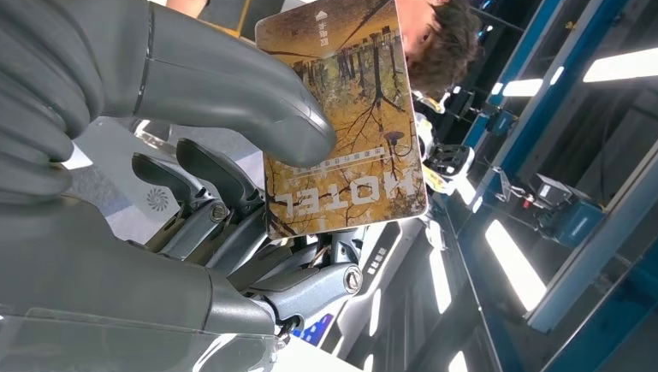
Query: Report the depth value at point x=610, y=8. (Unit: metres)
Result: The camera is 3.157 m from point x=610, y=8.
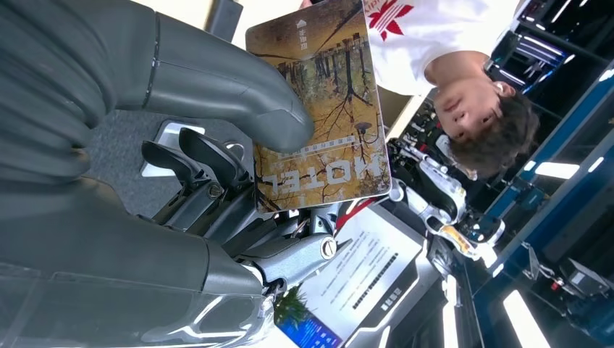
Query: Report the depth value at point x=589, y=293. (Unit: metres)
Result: The camera is 1.543 m from point x=589, y=293.
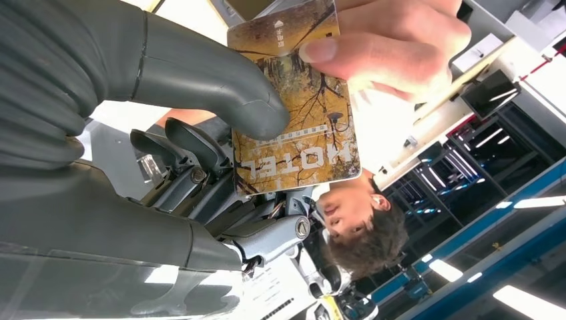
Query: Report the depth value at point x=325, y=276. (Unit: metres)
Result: The camera is 1.654 m from point x=325, y=276.
